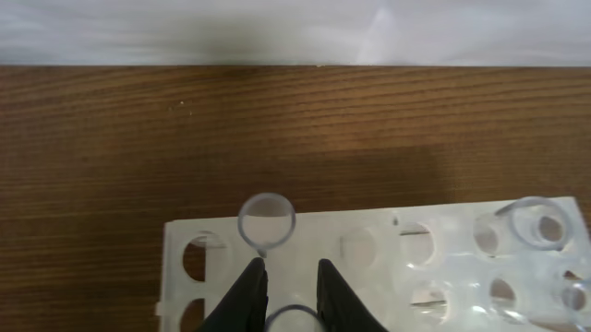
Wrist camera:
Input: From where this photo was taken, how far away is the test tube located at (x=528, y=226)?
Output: Close to 5.3 in.
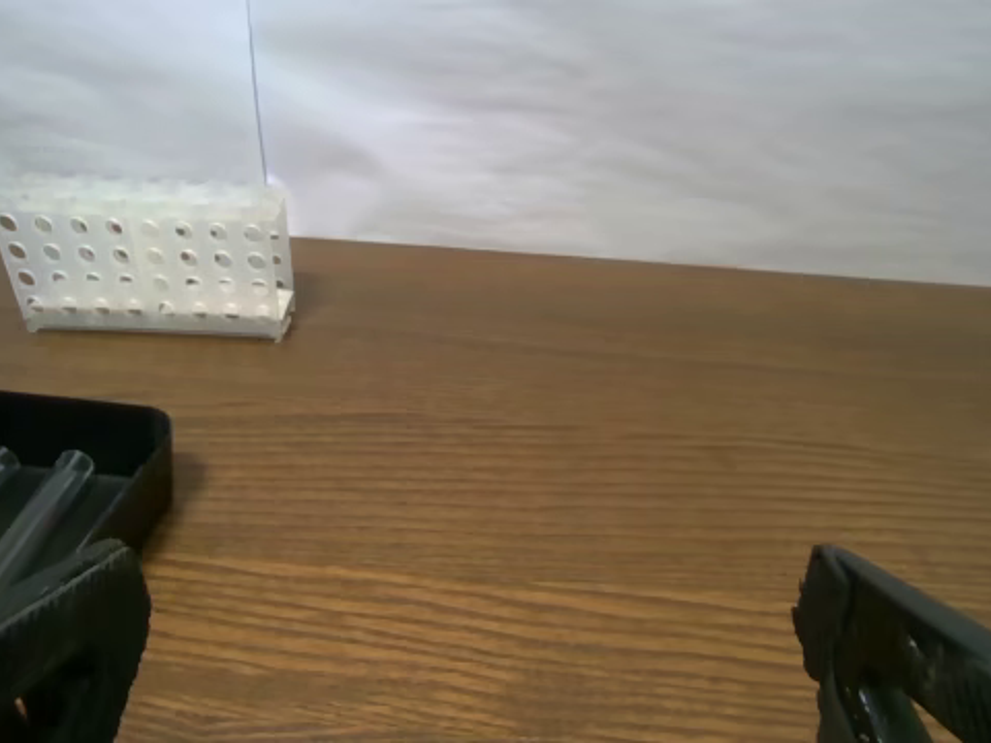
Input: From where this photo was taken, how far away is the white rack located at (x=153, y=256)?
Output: Close to 17.4 in.
